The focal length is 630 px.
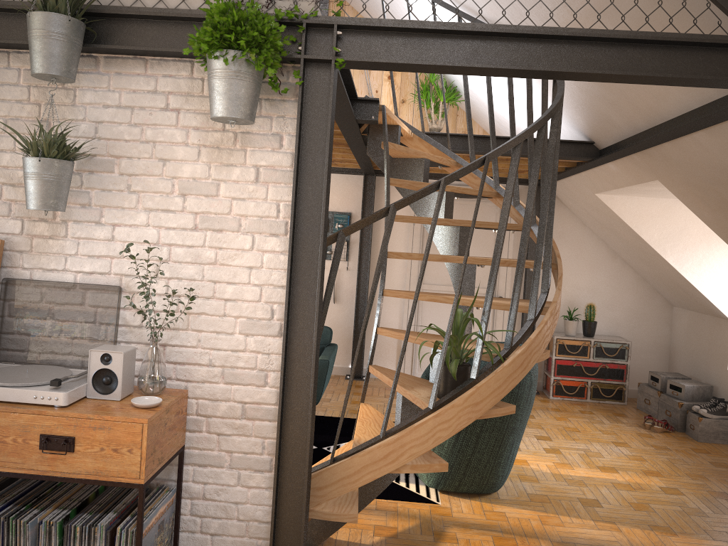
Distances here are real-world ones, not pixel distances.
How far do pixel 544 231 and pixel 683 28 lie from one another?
1126mm

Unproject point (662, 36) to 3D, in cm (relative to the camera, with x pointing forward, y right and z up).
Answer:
(251, 119, 83)

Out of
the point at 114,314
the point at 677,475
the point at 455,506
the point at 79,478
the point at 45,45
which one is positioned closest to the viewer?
the point at 79,478

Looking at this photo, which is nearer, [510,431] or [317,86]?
[317,86]

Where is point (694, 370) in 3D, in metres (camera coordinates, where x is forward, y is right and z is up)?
(6.58, 3.45, -1.29)

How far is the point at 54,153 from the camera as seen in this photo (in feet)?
7.94

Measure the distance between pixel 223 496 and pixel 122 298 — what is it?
0.94 meters

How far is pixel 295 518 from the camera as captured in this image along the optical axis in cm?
261

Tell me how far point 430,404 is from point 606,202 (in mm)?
3864

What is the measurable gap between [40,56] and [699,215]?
419 centimetres

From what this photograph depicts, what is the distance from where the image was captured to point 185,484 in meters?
2.68

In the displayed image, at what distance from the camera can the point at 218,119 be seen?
2.46 m

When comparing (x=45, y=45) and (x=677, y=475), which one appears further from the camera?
(x=677, y=475)

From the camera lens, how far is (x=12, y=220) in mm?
2700

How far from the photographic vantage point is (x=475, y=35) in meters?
2.54

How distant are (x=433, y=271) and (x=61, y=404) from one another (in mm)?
5397

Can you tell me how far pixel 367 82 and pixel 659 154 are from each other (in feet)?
12.8

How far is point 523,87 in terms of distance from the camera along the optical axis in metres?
5.11

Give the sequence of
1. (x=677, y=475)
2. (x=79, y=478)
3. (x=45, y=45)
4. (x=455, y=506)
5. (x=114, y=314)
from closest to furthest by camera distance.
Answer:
(x=79, y=478) < (x=45, y=45) < (x=114, y=314) < (x=455, y=506) < (x=677, y=475)

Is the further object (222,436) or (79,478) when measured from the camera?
(222,436)

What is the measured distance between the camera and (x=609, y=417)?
6294mm

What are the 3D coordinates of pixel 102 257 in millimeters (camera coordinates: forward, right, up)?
(2681, -1115, -46)

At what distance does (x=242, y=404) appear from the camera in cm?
266
